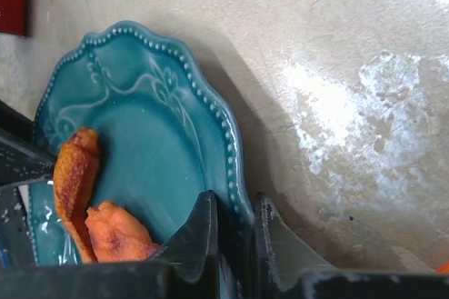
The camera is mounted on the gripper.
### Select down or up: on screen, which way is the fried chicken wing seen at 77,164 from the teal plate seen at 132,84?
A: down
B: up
A

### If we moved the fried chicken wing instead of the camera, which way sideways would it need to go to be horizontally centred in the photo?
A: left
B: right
B

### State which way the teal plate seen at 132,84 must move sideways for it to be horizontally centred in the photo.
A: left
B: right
B

